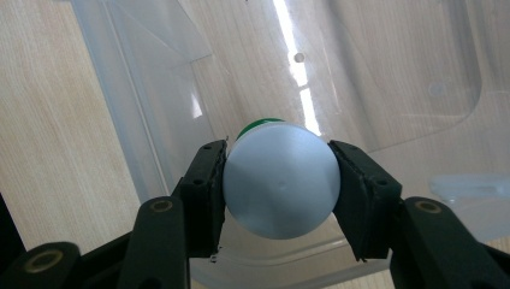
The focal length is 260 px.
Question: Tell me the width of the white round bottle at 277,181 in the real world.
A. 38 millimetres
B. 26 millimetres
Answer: A

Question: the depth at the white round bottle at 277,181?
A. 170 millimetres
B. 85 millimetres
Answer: B

